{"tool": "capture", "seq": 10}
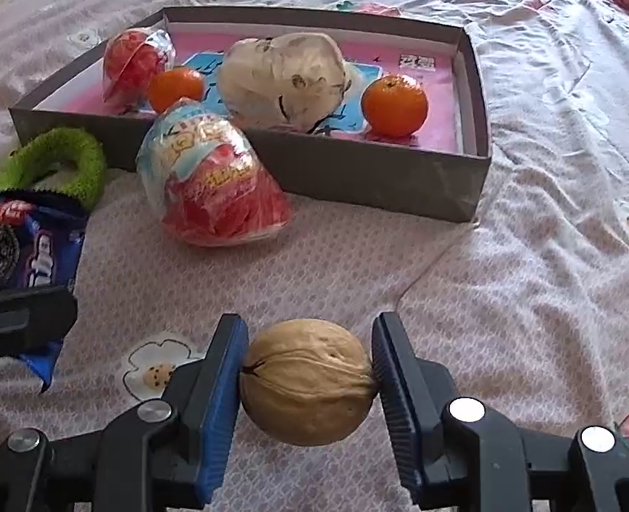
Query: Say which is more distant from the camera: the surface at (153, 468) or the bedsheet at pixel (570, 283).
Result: Looks like the bedsheet at pixel (570, 283).
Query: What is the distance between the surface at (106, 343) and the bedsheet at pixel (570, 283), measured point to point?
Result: approx 209 mm
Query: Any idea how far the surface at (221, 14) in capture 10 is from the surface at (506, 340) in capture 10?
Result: Around 390 mm.
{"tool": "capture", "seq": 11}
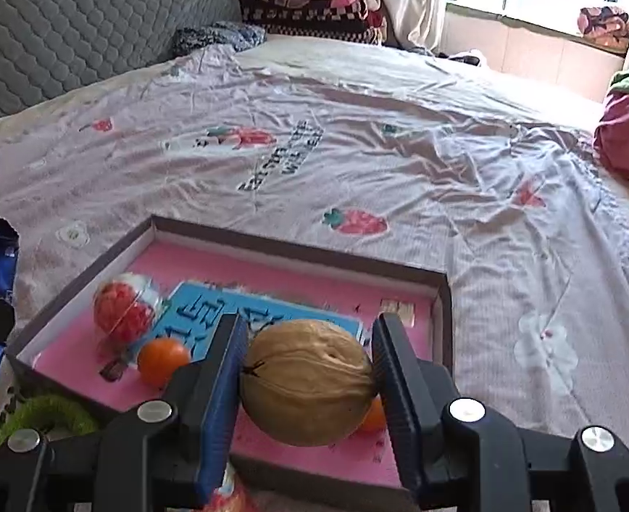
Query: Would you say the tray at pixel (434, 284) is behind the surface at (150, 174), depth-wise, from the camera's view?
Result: nope
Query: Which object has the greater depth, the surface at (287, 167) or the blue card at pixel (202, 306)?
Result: the surface at (287, 167)
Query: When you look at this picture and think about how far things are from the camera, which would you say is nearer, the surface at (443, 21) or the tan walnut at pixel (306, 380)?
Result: The tan walnut at pixel (306, 380) is the nearer one.
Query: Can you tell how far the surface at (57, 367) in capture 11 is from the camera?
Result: About 293 mm.
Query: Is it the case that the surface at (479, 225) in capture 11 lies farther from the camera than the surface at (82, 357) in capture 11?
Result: yep
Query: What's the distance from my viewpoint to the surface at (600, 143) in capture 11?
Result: Around 796 mm.
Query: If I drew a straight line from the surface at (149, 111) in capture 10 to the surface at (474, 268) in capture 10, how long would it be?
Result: roughly 237 mm
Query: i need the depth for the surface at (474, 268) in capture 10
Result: It's roughly 194 mm from the lens.
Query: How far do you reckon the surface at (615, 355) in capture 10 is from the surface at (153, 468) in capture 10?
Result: Looks like 183 mm.
